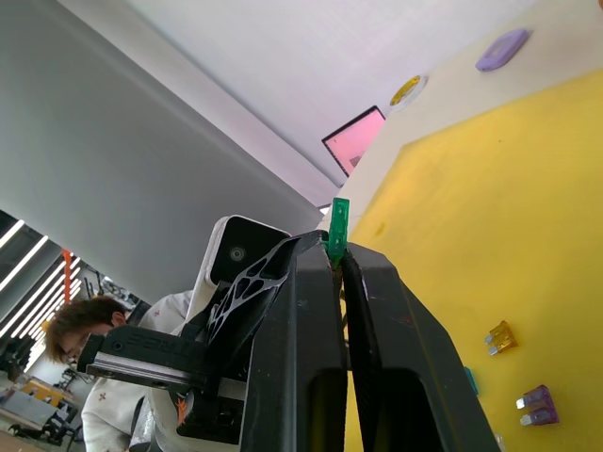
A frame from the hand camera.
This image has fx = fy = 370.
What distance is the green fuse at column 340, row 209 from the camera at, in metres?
The green fuse at column 340, row 209 sits about 0.096 metres away.
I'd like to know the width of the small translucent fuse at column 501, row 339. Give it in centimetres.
Around 1.7 centimetres across.
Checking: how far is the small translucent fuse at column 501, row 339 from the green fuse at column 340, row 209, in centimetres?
I get 18.6 centimetres.
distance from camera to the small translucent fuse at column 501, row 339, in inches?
About 8.8 inches from the camera.
